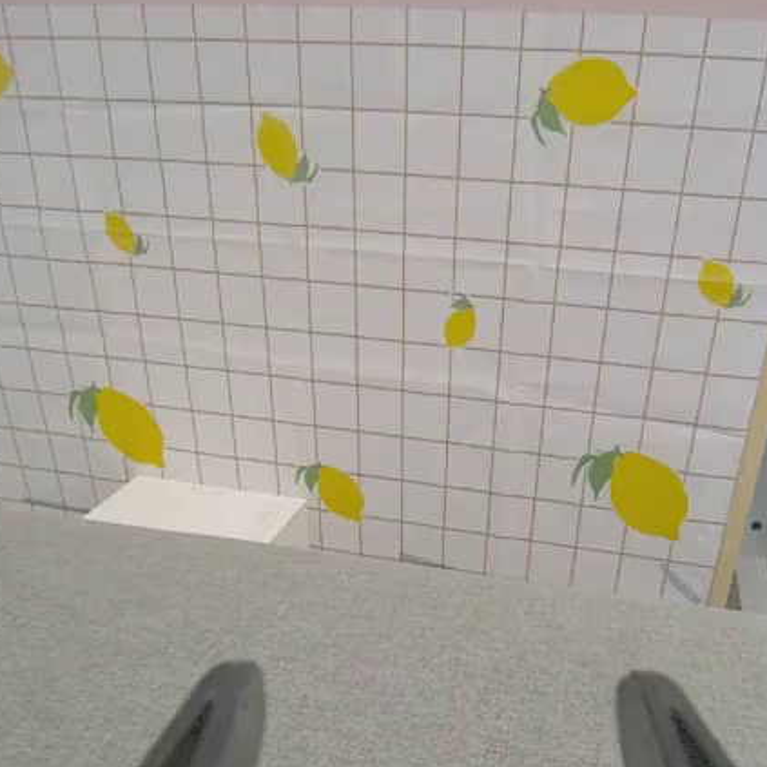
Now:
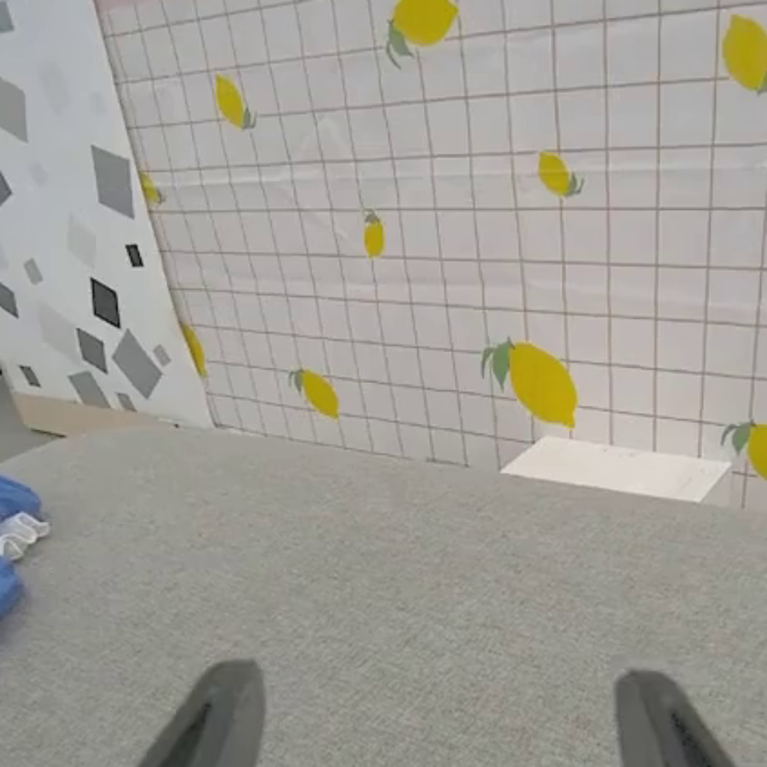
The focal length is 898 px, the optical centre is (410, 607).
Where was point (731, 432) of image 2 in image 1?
[303, 472]
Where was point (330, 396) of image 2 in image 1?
out of view
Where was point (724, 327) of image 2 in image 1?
[286, 380]
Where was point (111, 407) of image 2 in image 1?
out of view
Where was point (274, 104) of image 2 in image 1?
out of view
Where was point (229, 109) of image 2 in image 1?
out of view
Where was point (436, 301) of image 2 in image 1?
[19, 345]
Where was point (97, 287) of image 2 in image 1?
out of view
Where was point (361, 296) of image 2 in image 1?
out of view
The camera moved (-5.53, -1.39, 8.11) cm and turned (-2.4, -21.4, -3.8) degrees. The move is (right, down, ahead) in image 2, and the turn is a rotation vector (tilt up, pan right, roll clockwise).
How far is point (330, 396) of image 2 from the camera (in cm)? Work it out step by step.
Same point in image 1: out of view, so can't triangulate
Depth ≈ 117.3 cm
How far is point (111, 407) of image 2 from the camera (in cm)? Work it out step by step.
Same point in image 1: out of view, so can't triangulate
Depth ≈ 148.7 cm
